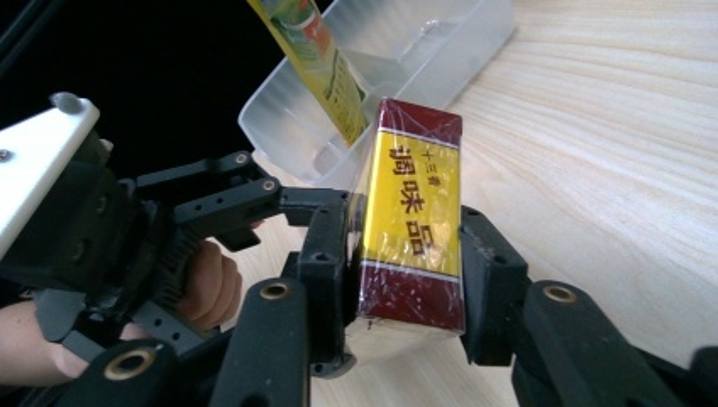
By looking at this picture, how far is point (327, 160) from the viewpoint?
39.0 centimetres

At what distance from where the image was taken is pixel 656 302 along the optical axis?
0.155 meters

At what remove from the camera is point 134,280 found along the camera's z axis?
0.152 meters

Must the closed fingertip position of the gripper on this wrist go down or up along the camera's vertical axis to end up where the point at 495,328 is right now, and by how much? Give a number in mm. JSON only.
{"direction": "down", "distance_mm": 17}

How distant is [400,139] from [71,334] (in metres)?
0.149

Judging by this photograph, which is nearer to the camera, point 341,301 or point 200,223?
point 341,301

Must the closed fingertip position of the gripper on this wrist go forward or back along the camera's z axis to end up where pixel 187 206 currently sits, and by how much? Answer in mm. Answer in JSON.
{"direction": "forward", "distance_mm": 63}

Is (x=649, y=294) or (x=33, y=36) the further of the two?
(x=33, y=36)

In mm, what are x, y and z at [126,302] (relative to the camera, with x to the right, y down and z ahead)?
(-95, 40, 149)

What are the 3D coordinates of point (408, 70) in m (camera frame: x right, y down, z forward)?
(0.053, -0.141, 0.384)

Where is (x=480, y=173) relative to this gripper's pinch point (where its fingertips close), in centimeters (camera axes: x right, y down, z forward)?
(7.5, -3.0, 14.0)

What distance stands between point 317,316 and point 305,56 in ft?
0.692

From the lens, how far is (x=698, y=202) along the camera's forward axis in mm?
164

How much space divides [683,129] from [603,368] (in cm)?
19.6

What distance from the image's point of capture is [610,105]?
21.6cm

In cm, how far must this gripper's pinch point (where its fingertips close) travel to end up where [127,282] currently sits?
11.3

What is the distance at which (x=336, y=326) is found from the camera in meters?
0.077

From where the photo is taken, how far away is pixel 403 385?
20.7cm

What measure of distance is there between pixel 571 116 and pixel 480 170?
0.064 meters

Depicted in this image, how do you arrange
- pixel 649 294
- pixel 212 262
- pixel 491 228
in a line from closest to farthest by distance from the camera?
pixel 491 228, pixel 649 294, pixel 212 262

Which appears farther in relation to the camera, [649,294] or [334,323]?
[649,294]

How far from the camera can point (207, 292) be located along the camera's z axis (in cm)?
19.9

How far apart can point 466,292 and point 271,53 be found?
76.8 cm

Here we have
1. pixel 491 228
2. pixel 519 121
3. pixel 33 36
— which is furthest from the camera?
pixel 33 36

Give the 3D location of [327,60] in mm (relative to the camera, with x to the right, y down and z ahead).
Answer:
(-23, -110, 279)

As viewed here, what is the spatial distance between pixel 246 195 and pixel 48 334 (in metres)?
0.094

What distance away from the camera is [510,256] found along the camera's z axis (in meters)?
0.075
